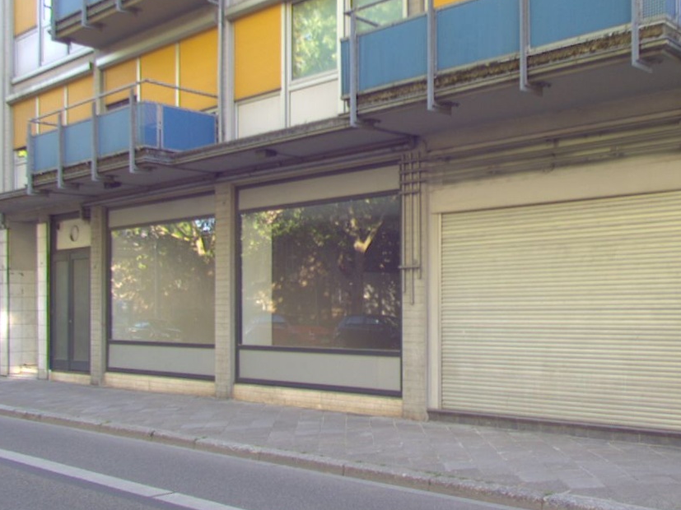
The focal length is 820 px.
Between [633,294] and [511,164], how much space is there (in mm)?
2076

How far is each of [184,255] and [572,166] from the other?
10.2m

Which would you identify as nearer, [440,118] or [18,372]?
[440,118]

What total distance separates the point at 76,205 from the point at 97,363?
3.17 m

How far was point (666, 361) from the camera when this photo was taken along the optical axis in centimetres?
821

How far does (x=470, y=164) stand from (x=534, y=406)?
2.95 meters

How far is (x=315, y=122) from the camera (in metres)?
12.1

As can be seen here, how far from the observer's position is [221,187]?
44.1 ft

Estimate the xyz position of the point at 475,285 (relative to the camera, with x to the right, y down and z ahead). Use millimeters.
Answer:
(1657, 361, 9921)

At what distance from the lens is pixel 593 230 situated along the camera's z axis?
8870 mm

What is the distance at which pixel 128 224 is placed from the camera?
15593mm

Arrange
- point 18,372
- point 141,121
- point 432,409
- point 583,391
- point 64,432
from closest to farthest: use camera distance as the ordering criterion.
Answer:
point 583,391
point 432,409
point 64,432
point 141,121
point 18,372

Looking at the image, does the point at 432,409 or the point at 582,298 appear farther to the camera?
the point at 432,409

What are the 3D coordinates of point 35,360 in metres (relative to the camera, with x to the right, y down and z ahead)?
(-6.97, 2.39, 19.22)

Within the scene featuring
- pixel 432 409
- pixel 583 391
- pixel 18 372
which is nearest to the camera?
pixel 583 391

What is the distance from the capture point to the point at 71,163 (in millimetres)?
13991

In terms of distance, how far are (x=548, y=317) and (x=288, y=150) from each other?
171 inches

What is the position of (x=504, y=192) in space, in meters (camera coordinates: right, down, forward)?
(1.95, -0.71, 9.69)

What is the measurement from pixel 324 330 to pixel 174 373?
6325mm

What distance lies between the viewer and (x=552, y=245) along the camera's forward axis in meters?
9.25

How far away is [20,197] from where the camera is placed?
54.1ft

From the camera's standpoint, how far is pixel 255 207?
12951 millimetres

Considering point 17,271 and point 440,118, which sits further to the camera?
point 17,271
